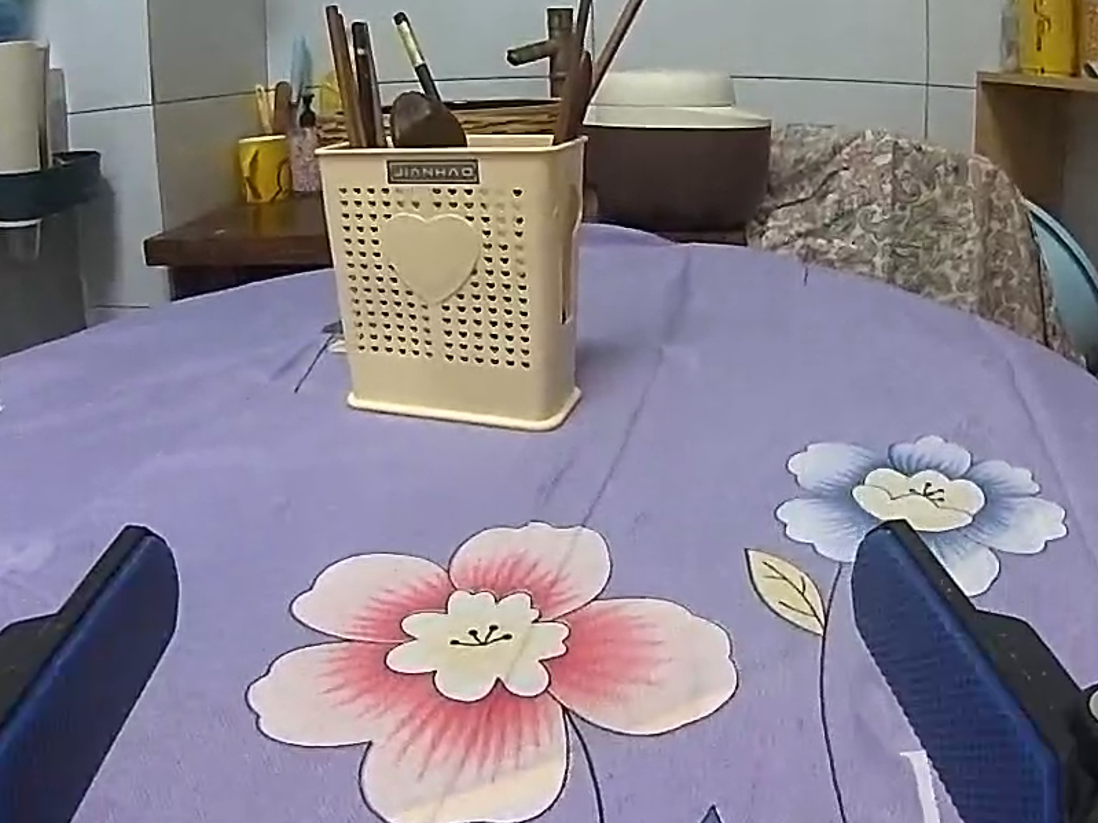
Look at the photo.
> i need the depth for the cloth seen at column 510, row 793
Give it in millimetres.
Roughly 214 mm.
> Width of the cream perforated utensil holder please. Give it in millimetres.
Roughly 136 mm.
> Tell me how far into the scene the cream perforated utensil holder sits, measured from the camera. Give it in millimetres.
Roughly 445 mm.
